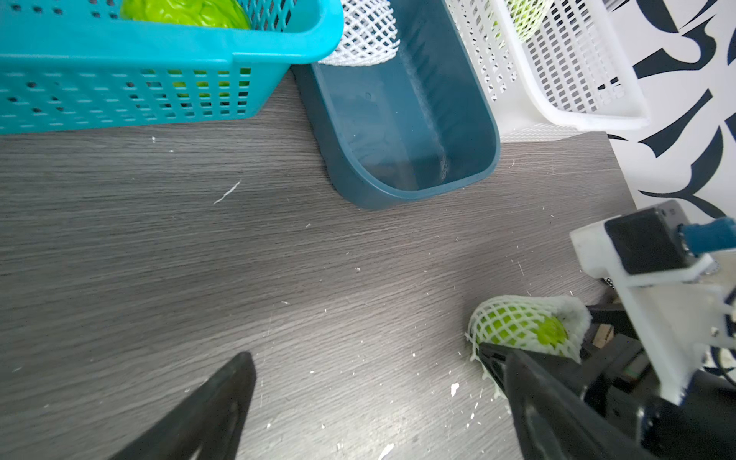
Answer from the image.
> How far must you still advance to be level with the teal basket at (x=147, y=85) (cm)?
About 8.3 centimetres.
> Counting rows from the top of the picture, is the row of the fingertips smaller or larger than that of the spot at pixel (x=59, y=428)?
The row number is smaller for the fingertips.
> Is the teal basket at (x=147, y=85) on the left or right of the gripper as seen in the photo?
Hmm, left.
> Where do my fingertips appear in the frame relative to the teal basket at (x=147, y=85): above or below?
In the frame, the fingertips are below the teal basket at (x=147, y=85).
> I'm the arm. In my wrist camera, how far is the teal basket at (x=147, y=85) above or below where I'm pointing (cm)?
Just 8.7 centimetres up.
